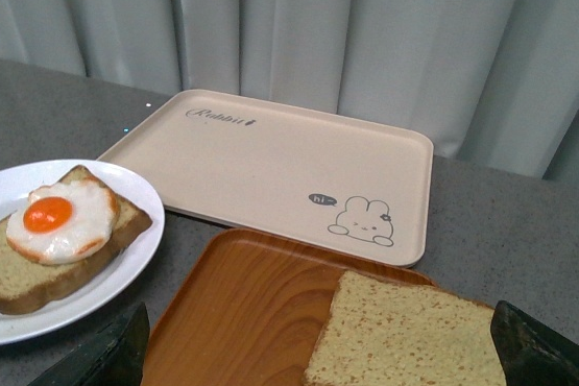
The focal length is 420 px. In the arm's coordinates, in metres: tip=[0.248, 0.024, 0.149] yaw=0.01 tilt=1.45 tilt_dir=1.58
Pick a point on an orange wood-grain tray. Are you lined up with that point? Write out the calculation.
Orange wood-grain tray: pixel (237, 359)
Going straight down, the gripper lands: below the picture
Gap right in the picture ~ -0.032 m
Gap up in the picture ~ 0.123 m
Picture right, in the arm's axes = (cos(yaw), sin(yaw)) = (cos(0.01), sin(0.01)) = (1.000, 0.010)
Picture up, in the arm's axes = (-sin(yaw), cos(yaw)) = (-0.010, 1.000)
Move = gap right * picture right + gap up * picture up = -0.032 * (1.000, 0.010) + 0.123 * (-0.010, 1.000) = (-0.033, 0.123) m
Goal = tip + move = (0.248, 0.024) + (-0.033, 0.123) = (0.215, 0.147) m
Length of the move = sqrt((-0.033)**2 + 0.123**2) = 0.127 m
Lined up (within 0.02 m)? 0.127 >= 0.02, so no
